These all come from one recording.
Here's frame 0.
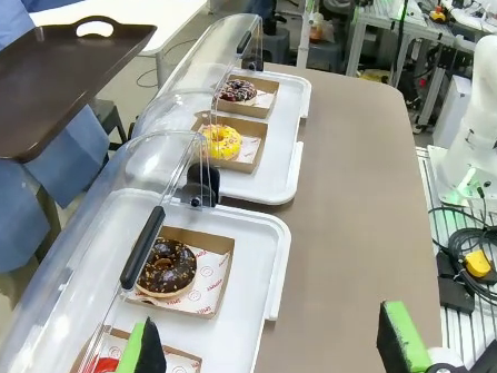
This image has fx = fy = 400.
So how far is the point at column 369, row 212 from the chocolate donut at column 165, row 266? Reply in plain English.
About 16.6 inches apart.
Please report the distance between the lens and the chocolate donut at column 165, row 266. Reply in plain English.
About 22.7 inches from the camera.
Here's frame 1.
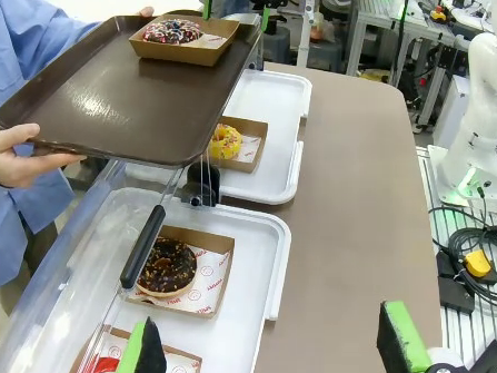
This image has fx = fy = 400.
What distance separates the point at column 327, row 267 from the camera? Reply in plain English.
The camera is 25.6 inches from the point at column 327, row 267.
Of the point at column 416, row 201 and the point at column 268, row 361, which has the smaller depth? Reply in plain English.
Closer: the point at column 268, row 361
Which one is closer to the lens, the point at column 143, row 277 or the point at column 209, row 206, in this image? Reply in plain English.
Pretty sure it's the point at column 143, row 277.
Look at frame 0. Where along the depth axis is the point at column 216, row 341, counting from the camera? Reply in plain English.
Looks like 20.0 inches.
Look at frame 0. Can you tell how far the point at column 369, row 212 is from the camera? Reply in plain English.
Somewhere near 30.7 inches.
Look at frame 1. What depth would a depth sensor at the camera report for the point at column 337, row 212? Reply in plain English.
I'd say 29.9 inches.
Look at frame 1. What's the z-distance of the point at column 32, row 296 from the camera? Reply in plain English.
Somewhere near 18.6 inches.
